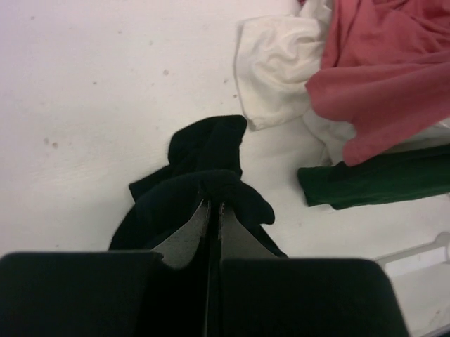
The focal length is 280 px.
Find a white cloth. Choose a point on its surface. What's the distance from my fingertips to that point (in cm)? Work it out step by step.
Where the fingertips would meet: at (214, 216), depth ~ 14.8 cm
White cloth: at (280, 48), depth ~ 42.2 cm
Forward = object depth - fingertip depth = 42.2 - 14.8 = 27.4 cm
Right of the fingertips ~ 8.7 cm
Down from the fingertips ~ -21.3 cm
Total distance = sqrt(forward**2 + right**2 + down**2) = sqrt(27.4**2 + 8.7**2 + (-21.3)**2) = 35.8 cm
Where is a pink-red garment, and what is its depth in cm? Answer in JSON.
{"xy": [382, 81], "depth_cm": 29.4}
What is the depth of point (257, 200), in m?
0.193
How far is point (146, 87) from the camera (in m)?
0.394
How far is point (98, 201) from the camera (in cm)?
37.4
